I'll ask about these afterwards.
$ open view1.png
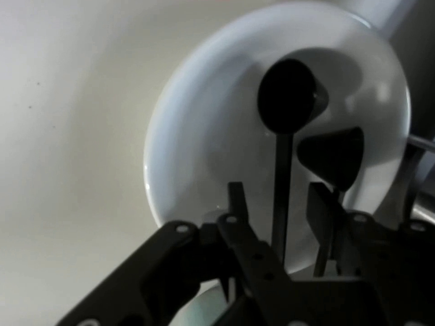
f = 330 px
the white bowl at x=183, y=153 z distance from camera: 6.3 in.
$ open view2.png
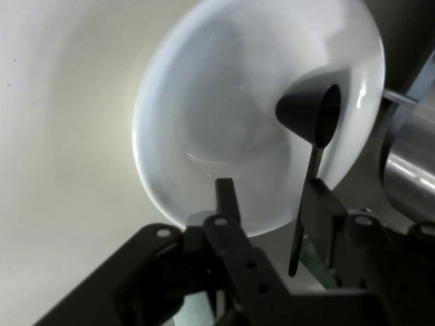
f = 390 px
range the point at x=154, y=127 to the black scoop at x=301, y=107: 3.4 in.
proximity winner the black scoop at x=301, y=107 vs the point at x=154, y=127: The point at x=154, y=127.
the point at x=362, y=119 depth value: 9.0 in.
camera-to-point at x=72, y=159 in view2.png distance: 7.5 in.
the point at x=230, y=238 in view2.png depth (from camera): 4.6 in.
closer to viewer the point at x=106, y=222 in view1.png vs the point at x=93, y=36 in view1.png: The point at x=93, y=36 in view1.png.
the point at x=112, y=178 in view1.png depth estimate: 6.7 in.
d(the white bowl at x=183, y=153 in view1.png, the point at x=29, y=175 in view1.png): 2.9 in.
